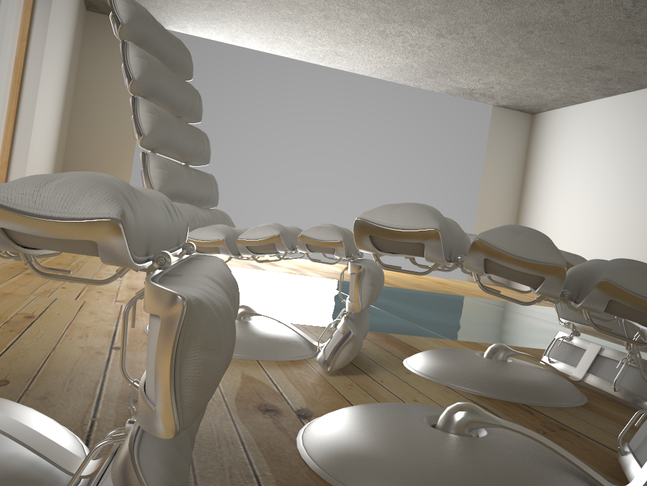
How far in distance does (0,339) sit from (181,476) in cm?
104

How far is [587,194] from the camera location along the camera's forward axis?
23.6 ft

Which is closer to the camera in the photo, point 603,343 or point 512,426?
point 512,426

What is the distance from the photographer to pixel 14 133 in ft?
15.3

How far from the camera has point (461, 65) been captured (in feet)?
21.9

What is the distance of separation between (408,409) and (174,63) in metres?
1.44

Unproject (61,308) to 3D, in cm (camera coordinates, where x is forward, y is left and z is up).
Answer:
(194, 85, -21)

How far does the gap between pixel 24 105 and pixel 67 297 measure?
3.15 metres

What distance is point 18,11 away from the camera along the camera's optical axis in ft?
14.1

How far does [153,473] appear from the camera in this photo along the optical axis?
1.82 ft

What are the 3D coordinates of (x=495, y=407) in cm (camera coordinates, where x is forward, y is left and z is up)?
(152, -43, -41)

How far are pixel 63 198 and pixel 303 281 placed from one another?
12.6ft

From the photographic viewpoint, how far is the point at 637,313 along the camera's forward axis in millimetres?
764

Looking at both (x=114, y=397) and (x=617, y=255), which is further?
(x=617, y=255)

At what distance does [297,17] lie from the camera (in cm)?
593

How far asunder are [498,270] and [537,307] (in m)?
4.79

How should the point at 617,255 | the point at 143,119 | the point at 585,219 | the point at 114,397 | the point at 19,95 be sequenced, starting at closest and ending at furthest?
the point at 114,397
the point at 143,119
the point at 19,95
the point at 617,255
the point at 585,219

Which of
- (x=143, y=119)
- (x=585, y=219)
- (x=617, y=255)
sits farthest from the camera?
(x=585, y=219)

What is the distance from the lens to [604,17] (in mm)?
4883

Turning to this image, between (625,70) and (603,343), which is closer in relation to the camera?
(603,343)

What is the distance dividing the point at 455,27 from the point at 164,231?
5.41 m

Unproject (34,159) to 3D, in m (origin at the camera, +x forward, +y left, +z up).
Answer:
(4.95, 2.41, 0.69)

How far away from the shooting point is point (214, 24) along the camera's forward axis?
21.4 feet
